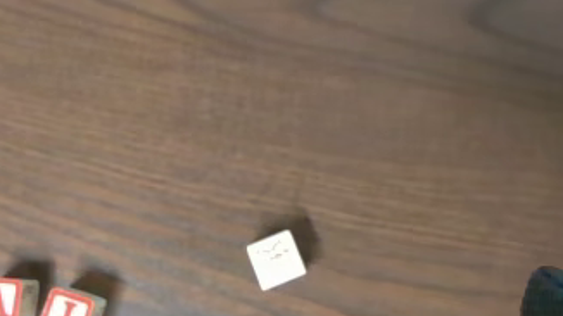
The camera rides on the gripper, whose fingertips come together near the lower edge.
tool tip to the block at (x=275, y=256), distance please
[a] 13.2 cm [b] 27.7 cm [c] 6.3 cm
b
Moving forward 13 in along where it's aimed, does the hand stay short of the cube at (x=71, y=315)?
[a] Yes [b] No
b
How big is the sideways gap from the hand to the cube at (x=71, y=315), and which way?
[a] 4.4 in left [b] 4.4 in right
a
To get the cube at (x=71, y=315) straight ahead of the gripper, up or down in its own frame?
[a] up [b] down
b
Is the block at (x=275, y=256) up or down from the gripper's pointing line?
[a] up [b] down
b
